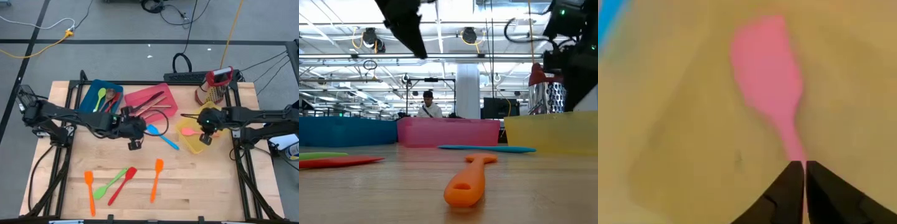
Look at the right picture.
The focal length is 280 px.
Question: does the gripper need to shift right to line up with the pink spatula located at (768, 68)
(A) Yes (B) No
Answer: (B)

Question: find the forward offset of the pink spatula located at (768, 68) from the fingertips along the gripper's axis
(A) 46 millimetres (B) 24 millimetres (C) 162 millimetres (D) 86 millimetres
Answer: (D)

